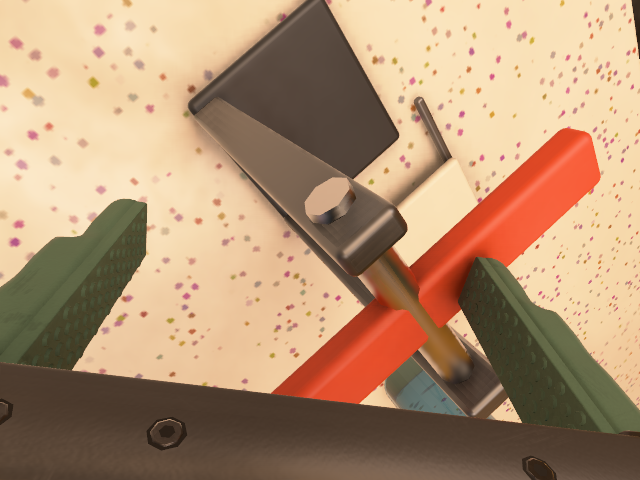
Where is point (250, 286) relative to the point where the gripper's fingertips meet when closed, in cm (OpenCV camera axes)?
(-5.8, 3.5, 22.9)

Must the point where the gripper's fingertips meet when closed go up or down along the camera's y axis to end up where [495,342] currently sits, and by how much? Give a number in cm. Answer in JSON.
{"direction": "down", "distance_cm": 2.5}

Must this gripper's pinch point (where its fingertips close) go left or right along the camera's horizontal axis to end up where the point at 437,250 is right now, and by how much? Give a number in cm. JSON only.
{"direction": "right", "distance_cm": 4.5}

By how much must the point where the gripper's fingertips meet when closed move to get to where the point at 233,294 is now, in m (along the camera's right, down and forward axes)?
(-0.071, 0.041, 0.225)

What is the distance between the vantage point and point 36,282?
0.312ft

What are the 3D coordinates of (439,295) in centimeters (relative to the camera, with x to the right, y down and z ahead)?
(4.3, 2.0, 15.9)

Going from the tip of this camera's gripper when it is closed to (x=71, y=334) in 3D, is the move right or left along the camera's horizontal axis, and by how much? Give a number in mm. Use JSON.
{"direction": "left", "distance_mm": 53}

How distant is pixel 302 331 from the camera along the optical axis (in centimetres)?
42.7

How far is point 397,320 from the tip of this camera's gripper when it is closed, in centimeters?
3.7

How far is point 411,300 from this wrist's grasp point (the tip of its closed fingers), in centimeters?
3.7

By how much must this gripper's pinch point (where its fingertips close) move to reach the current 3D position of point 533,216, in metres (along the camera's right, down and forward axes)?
(0.080, -0.014, 0.010)

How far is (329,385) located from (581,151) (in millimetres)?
122

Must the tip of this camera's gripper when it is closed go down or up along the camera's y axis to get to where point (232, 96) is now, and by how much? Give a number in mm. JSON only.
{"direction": "up", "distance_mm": 103}

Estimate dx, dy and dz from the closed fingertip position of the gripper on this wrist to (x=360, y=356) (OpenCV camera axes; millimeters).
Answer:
(16, 35, 2)

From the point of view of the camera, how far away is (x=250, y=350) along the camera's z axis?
1.345 ft

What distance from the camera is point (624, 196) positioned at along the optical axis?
555 millimetres

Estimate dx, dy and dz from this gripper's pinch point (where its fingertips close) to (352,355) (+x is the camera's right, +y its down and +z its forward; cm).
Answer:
(1.3, 3.5, 0.1)

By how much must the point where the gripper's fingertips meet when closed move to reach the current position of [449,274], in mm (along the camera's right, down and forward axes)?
(48, 7, 4)
